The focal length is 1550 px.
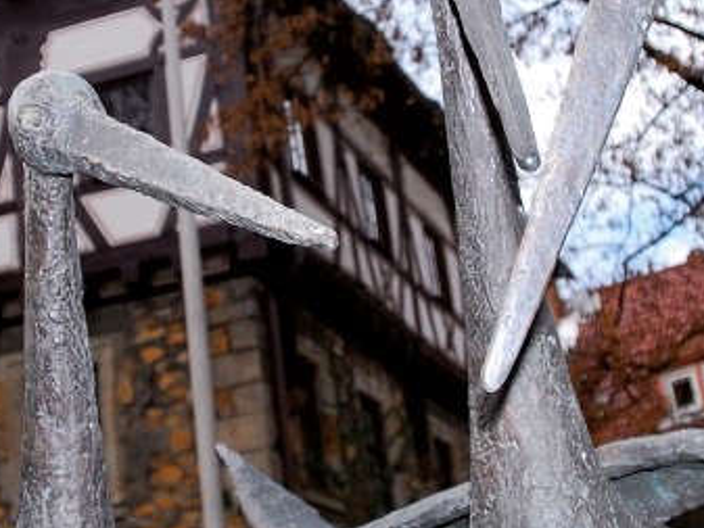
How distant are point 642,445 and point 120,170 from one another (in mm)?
895

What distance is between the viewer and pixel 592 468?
2.08 metres

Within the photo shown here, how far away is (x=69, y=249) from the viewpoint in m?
2.08

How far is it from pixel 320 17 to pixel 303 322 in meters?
3.04

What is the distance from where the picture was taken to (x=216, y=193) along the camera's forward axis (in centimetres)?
176

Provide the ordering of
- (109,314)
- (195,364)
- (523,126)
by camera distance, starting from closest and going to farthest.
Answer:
(523,126) → (195,364) → (109,314)

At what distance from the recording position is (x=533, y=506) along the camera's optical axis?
6.66 ft

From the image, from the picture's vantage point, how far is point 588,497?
2.05 m

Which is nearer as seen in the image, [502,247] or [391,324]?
[502,247]

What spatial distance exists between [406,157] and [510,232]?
14.2 m

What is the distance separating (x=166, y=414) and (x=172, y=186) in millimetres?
9850

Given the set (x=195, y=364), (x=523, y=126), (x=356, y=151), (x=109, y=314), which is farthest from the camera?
(x=356, y=151)

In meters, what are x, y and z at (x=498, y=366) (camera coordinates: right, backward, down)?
(0.16, -1.68, 0.11)

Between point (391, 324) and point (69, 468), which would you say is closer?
point (69, 468)

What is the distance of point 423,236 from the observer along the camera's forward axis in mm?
16265

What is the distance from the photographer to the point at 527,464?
80.6 inches

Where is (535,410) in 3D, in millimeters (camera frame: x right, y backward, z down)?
(243, -2068, 194)

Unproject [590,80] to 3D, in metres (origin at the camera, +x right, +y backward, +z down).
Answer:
(0.26, -1.74, -0.20)

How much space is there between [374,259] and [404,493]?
7.12ft

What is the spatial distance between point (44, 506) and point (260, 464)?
8840 mm

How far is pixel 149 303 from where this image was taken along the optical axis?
1173 centimetres

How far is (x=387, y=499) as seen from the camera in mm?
13404

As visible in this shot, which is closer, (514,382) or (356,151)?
(514,382)
